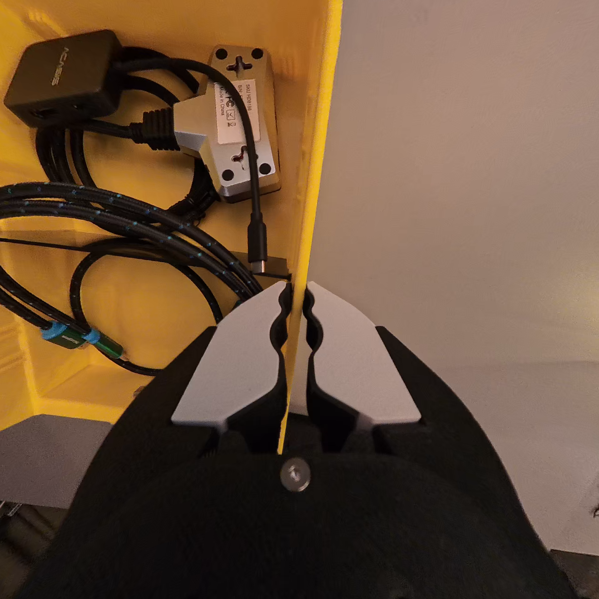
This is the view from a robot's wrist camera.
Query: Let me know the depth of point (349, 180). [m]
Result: 0.200
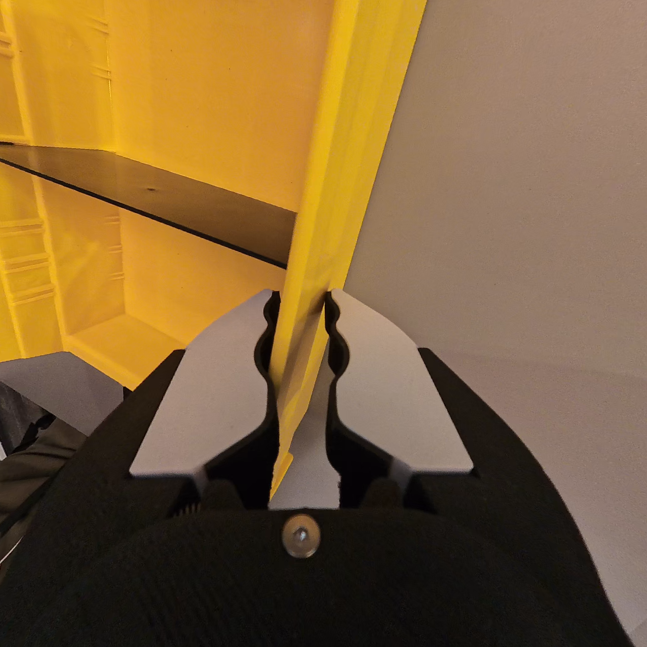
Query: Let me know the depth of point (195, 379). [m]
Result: 0.083
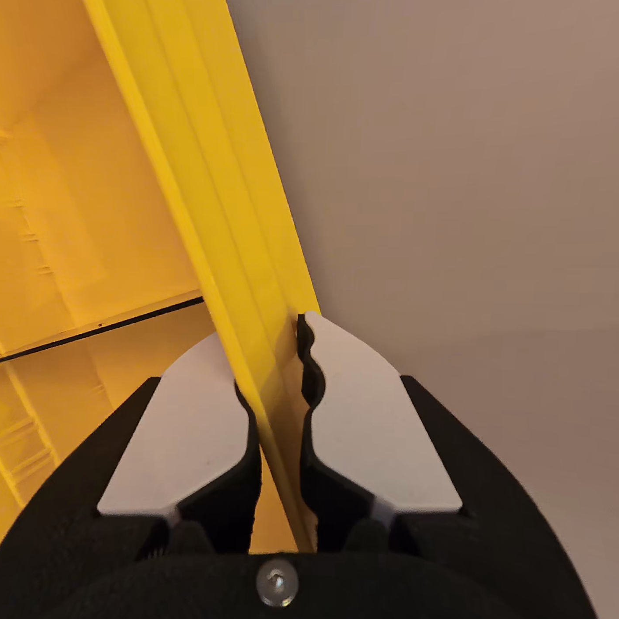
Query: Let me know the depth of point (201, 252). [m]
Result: 0.088
